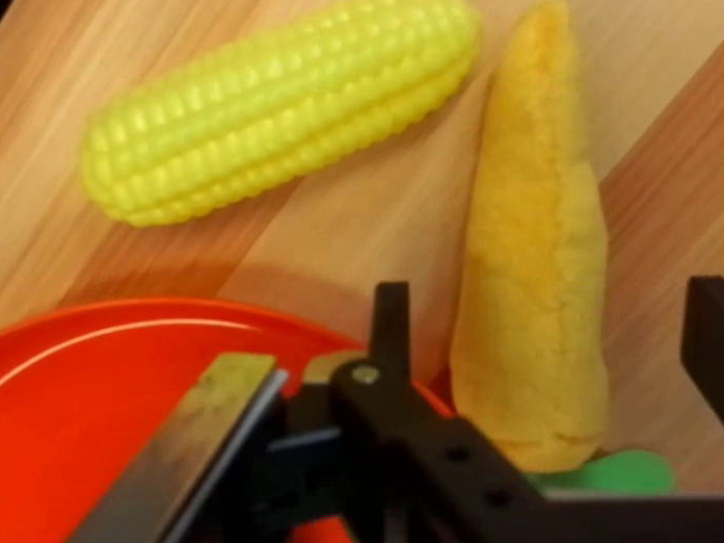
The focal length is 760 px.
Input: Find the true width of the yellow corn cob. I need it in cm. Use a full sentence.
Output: The yellow corn cob has a width of 3.1 cm.
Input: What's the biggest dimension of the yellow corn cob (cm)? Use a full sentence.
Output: The longest visible dimension of the yellow corn cob is 9.0 cm.
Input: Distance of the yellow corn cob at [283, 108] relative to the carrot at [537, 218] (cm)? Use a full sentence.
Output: Between the carrot and the yellow corn cob, the distance is 5.7 cm.
